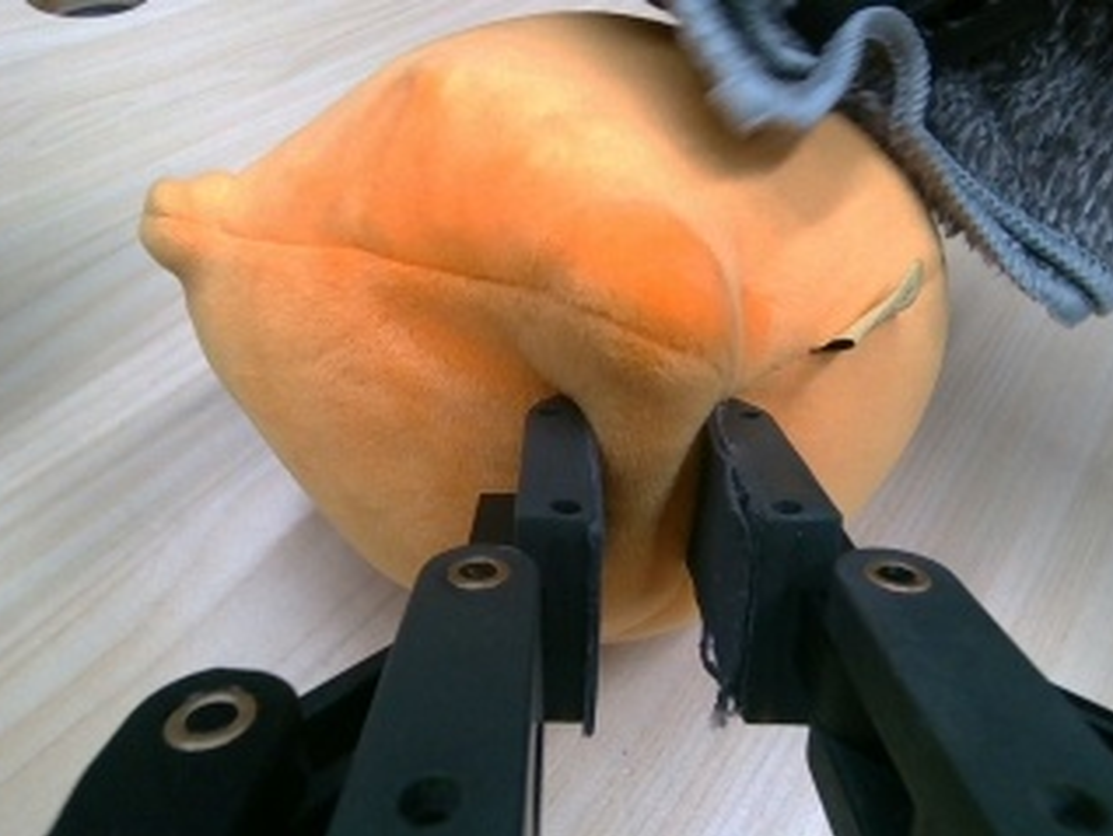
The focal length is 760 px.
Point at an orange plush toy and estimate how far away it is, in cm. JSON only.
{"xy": [519, 236], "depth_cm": 9.6}
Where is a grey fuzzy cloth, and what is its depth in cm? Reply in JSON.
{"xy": [1090, 145], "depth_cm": 13.8}
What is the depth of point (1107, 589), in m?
0.20
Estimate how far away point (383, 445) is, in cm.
11.4
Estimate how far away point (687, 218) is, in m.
0.11
